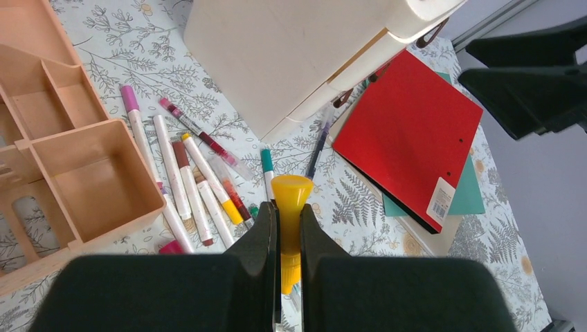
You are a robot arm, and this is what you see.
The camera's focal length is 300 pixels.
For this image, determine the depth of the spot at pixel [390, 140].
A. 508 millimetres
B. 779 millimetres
A
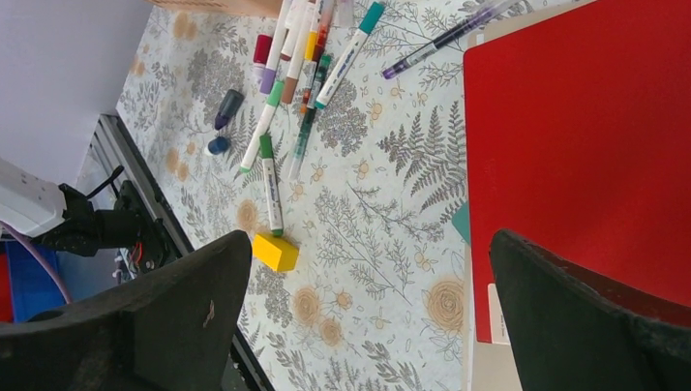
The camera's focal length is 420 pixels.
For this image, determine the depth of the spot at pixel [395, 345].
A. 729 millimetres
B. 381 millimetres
B
